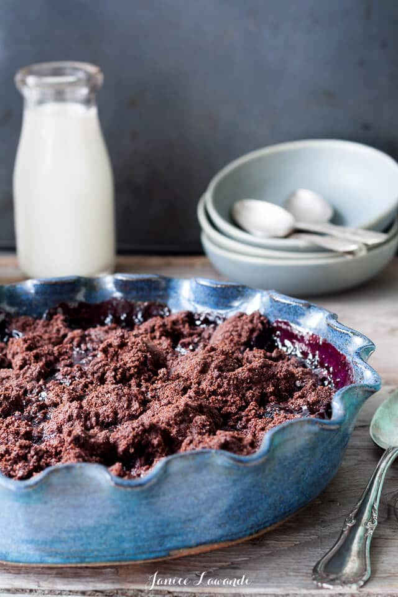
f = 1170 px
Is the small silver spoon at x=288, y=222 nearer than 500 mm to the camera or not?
no
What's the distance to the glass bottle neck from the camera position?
~753 mm
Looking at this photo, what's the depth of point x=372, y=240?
~763 mm
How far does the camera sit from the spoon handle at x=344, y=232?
~782 mm
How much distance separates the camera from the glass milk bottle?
~774 mm
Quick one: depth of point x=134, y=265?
~872 mm
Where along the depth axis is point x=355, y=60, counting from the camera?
~840 mm
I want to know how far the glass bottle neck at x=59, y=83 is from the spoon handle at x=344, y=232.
~212 mm
